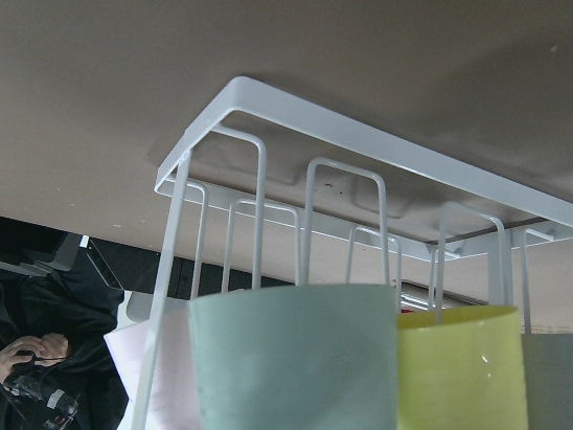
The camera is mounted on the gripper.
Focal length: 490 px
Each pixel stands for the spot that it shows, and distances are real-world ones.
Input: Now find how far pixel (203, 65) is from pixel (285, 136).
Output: 6.0 centimetres
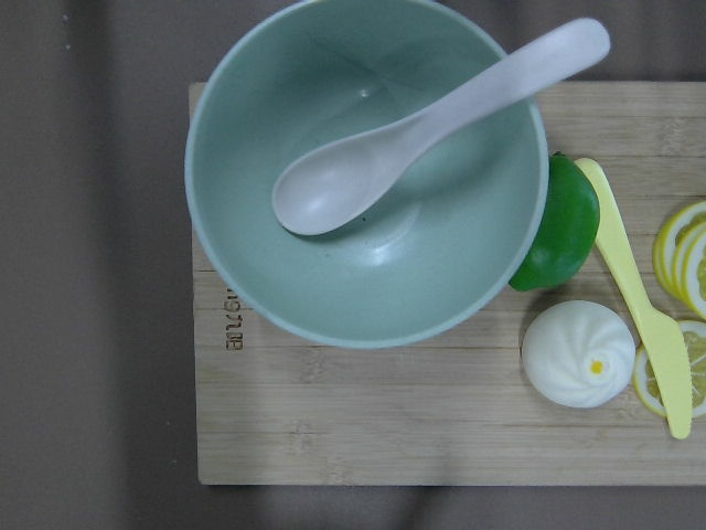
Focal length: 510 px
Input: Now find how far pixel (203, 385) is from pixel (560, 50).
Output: 25.2 centimetres
